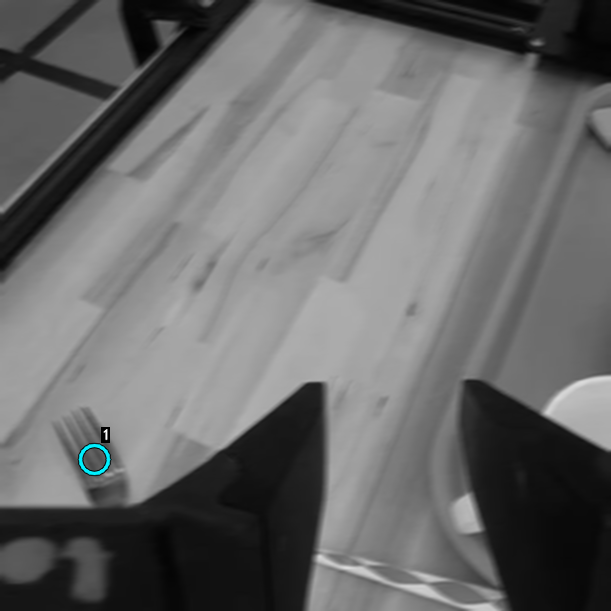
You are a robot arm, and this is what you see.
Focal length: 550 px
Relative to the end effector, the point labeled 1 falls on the left.
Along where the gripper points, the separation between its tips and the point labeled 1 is 19 centimetres.
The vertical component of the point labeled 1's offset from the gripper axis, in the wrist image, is 15 centimetres down.
